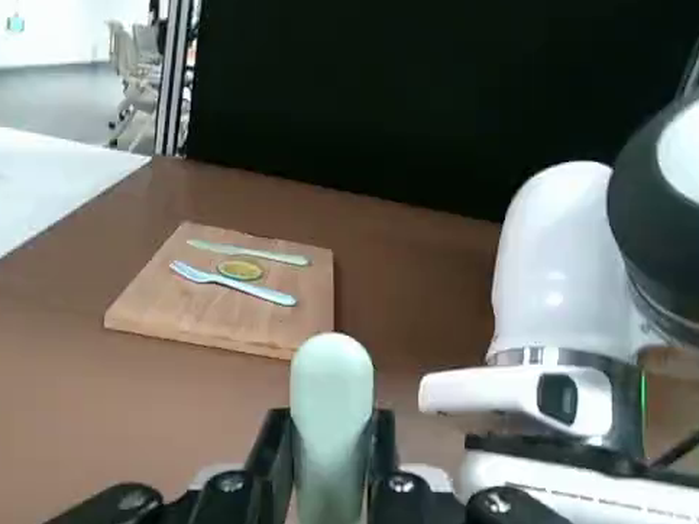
**Give me the depth of the pale green spoon @ [333, 430]. Answer in centimetres.**
14.0

**Tell me how far it is between the pale green spoon @ [333, 430] and the point at [459, 437]. Answer in centimetres.**
41.9

**What depth does the camera see the point at [310, 317] at? Answer in centimetres.**
66.5

**Estimate the distance between the camera and the point at [346, 232]. Answer in centimetres.**
103.8

